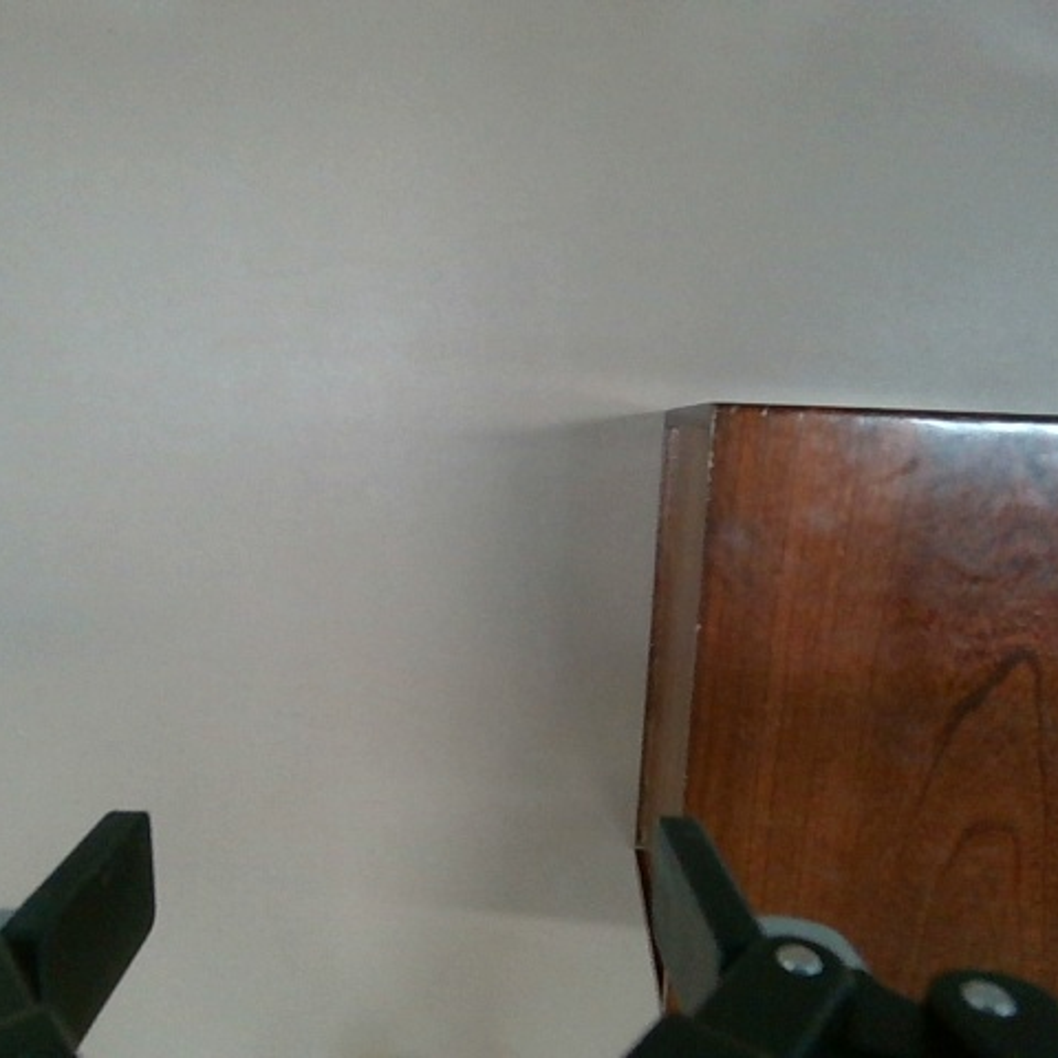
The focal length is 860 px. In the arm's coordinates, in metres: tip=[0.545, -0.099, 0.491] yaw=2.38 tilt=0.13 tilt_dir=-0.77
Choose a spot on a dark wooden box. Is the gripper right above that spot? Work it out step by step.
Dark wooden box: pixel (902, 699)
Going straight down, the gripper lands at: (528, 562)
Gap right in the image ≈ 0.197 m
Gap up in the image ≈ -0.047 m
Image right, in the arm's axes = (cos(yaw), sin(yaw)) = (cos(2.38), sin(2.38)) = (-0.724, 0.690)
Image up, in the arm's axes = (-sin(yaw), cos(yaw)) = (-0.690, -0.724)
Move = gap right × image right + gap up × image up = 0.197 × (-0.724, 0.690) + (-0.047) × (-0.690, -0.724) = (-0.110, 0.170) m
Goal = tip + move = (0.545, -0.099) + (-0.110, 0.170) = (0.435, 0.071) m
Distance to move = √((-0.110)² + 0.170²) = 0.202 m
Lined up (within 0.02 m)? 0.202 ≥ 0.02, so no
